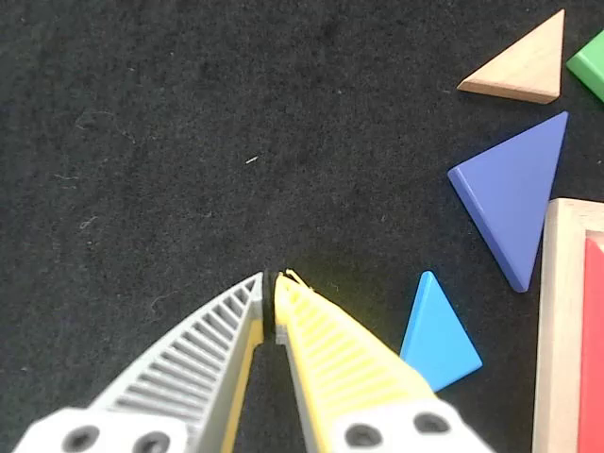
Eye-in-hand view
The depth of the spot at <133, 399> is 0.081 m.
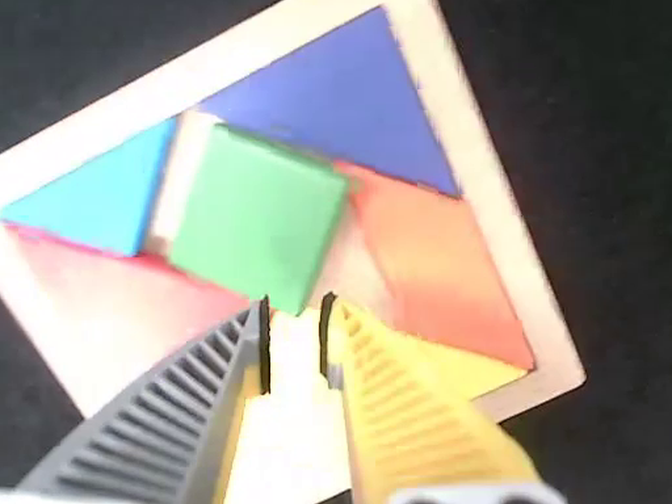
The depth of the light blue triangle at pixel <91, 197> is 0.141 m.
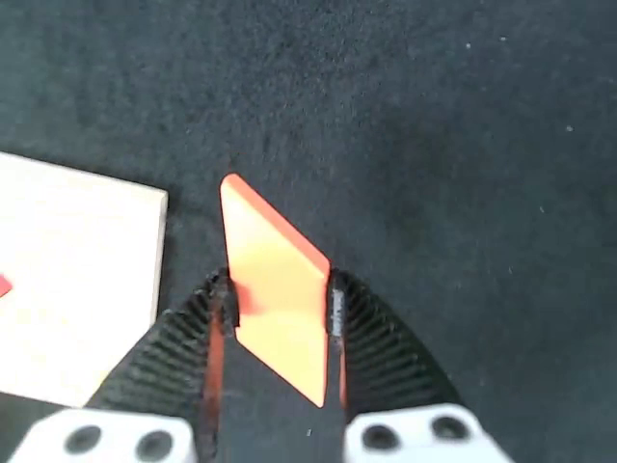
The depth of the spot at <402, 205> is 0.169 m.
